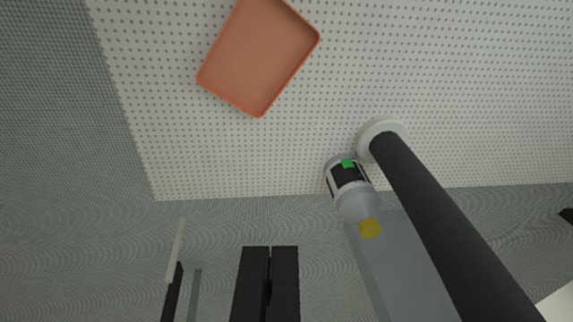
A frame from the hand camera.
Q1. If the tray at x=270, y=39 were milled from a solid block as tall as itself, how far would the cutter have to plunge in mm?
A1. 16 millimeters

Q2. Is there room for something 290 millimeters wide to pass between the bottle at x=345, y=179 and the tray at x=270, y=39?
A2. No

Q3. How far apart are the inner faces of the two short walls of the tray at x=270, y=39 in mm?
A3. 138 millimeters

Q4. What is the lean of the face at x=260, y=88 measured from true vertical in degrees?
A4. 90°

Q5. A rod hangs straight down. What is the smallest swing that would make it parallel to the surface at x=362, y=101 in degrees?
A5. 90°

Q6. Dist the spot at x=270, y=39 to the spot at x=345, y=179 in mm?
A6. 232 millimeters

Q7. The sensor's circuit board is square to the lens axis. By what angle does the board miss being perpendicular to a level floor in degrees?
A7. 51°

